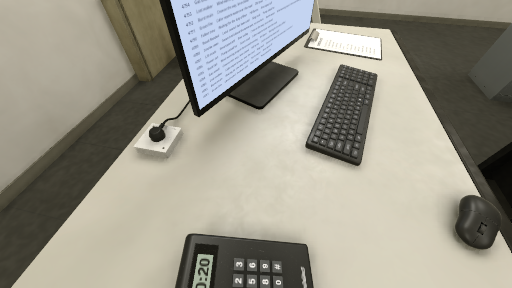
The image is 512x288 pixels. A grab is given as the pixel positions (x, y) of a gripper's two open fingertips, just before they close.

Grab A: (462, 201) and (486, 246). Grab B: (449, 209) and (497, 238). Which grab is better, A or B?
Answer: B

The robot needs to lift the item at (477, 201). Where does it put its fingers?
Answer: [[448, 211], [499, 237]]

